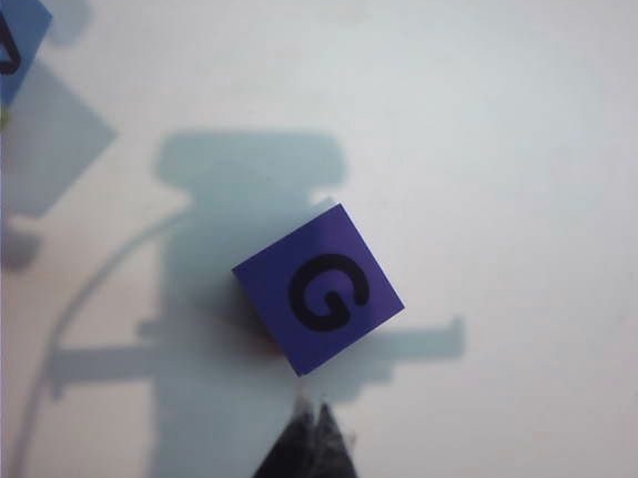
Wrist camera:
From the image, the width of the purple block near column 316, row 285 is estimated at 5.0 cm.
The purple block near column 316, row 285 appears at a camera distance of 20.0 cm.
